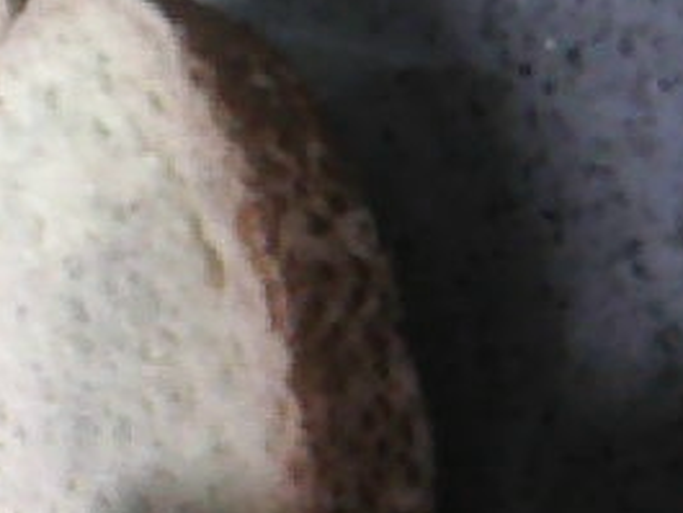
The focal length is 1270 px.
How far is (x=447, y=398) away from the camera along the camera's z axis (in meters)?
0.141

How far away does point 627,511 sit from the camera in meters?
0.124

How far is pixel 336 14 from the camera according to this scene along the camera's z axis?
16.0 cm

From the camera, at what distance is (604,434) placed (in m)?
0.127

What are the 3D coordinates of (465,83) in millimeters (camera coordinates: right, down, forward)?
(14, -19, 144)

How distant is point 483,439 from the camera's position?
0.137 m

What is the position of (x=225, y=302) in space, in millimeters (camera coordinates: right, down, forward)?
(-11, 4, 118)

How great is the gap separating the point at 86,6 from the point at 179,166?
0.084 ft

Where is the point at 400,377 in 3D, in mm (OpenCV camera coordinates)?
(6, 11, 120)

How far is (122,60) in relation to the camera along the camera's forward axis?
0.134 meters

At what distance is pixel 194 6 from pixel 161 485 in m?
0.050

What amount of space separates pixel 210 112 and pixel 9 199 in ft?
0.119

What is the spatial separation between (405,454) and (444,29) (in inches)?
2.10

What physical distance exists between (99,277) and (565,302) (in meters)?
0.048

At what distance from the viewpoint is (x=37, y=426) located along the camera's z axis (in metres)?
0.138

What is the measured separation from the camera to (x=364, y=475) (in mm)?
113

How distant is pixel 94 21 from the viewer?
0.451 ft
